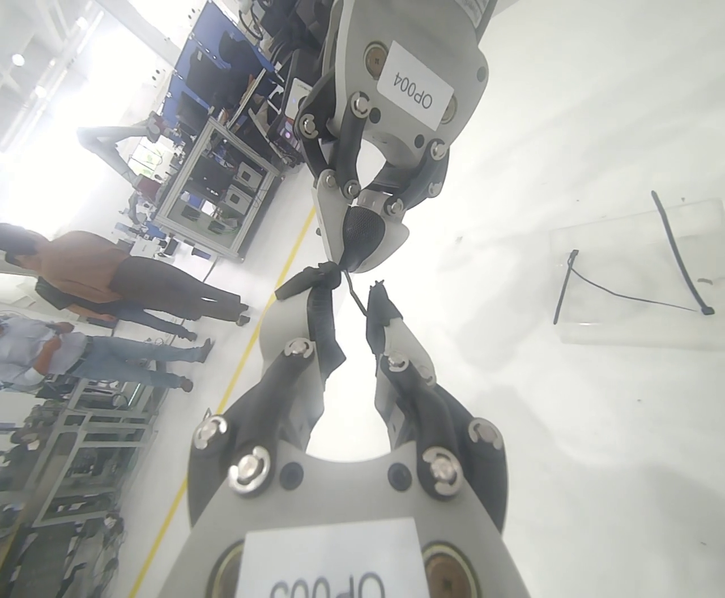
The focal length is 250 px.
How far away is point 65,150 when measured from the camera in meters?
3.90

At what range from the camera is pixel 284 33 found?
3.06 metres

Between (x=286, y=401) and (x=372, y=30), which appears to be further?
(x=372, y=30)

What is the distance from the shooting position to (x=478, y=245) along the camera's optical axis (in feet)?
1.08

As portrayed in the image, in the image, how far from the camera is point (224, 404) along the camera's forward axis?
2.07 meters

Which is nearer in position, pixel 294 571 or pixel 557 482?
pixel 294 571

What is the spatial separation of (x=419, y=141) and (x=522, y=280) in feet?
0.75

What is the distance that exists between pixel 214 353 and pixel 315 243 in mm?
1629

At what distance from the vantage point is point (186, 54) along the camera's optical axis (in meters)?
2.53

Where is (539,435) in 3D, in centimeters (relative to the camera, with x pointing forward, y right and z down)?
(22.6, 17.1, 12.3)

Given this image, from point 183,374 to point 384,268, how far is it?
3.43m

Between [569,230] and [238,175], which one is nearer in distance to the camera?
[569,230]

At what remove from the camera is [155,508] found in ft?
7.14

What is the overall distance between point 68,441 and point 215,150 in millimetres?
3429

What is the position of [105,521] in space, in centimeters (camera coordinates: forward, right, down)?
(255.4, -246.2, 227.0)

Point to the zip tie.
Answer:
(354, 290)

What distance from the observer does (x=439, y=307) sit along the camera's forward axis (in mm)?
337

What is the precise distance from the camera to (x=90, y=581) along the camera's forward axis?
2.30 m
